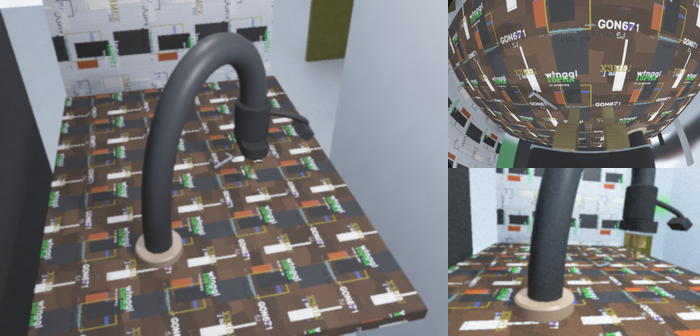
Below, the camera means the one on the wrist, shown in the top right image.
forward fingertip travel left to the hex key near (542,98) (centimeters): 4.2
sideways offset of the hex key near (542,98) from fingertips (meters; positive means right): -0.095
